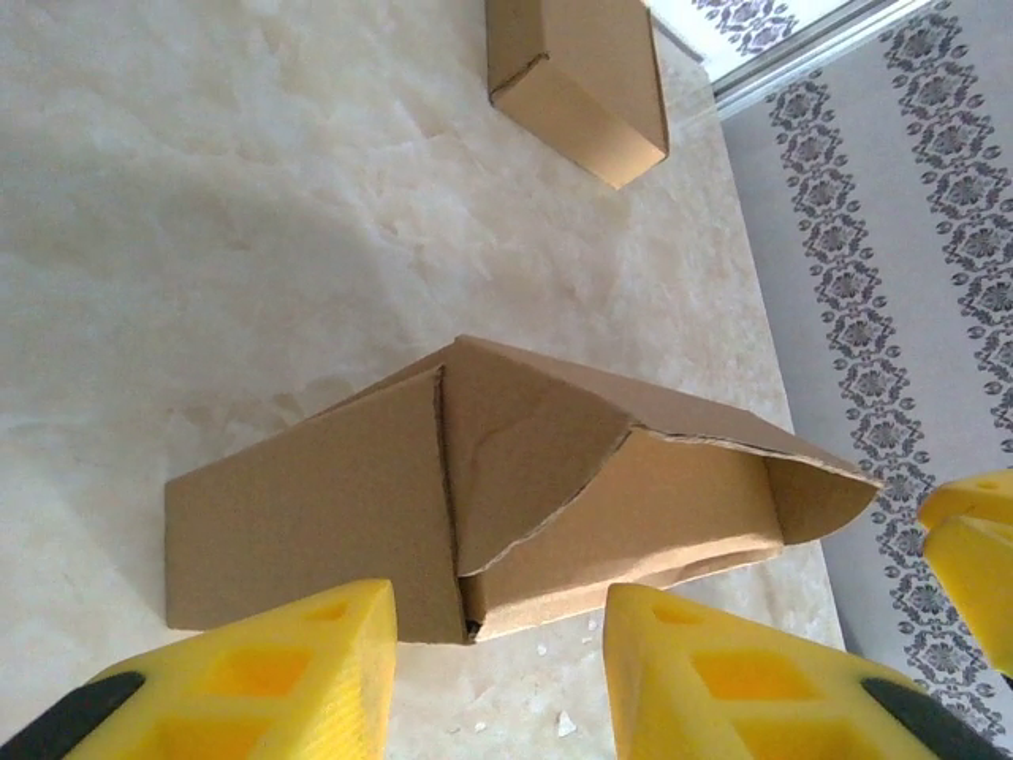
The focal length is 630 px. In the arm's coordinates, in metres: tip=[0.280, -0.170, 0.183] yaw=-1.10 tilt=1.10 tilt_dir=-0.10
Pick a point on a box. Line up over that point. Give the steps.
Box: at (508, 482)
Going straight down, the gripper lands at: (123, 624)
Error right in the picture: about 0.009 m
Error up in the picture: about 0.022 m
Picture right, in the arm's axes = (cos(yaw), sin(yaw)) = (cos(-1.10), sin(-1.10)) = (0.454, -0.891)
Picture up, in the arm's axes = (-sin(yaw), cos(yaw)) = (0.891, 0.454)
Move = error right * picture right + error up * picture up = 0.009 * (0.454, -0.891) + 0.022 * (0.891, 0.454) = (0.024, 0.002) m
Target = tip + move = (0.280, -0.170) + (0.024, 0.002) = (0.304, -0.168) m
Length of the move = sqrt(0.024^2 + 0.002^2) = 0.024 m
Lined up already (within 0.02 m)? 0.024 >= 0.02, so no
